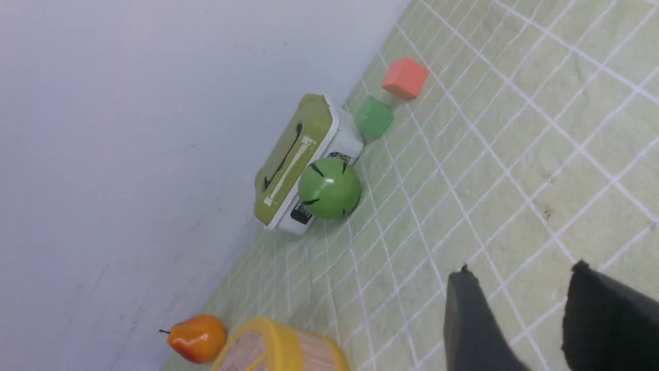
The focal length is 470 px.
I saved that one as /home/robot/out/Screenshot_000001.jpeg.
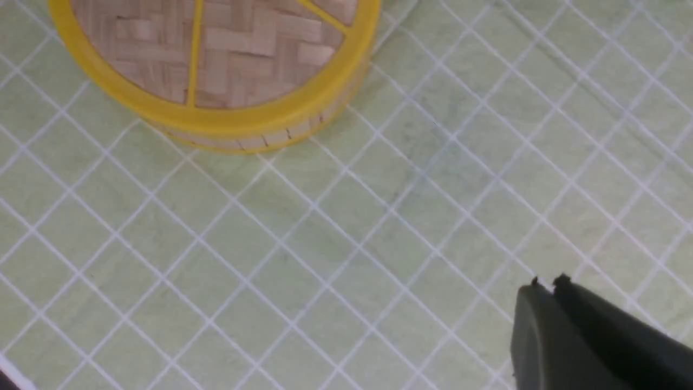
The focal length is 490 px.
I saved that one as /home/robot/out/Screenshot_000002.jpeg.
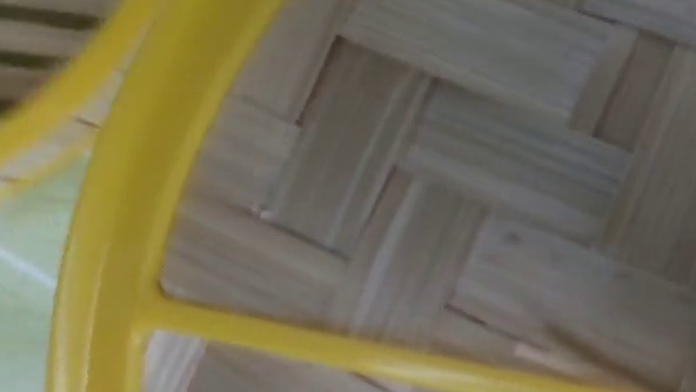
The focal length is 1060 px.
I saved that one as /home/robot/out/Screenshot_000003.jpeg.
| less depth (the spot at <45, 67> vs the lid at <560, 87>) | lid at <560, 87> |
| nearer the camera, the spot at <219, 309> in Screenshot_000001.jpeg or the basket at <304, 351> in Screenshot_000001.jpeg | basket at <304, 351> in Screenshot_000001.jpeg |
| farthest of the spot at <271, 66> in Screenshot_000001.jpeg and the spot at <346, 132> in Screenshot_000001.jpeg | spot at <271, 66> in Screenshot_000001.jpeg |
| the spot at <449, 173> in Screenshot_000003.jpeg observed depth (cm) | 16 |
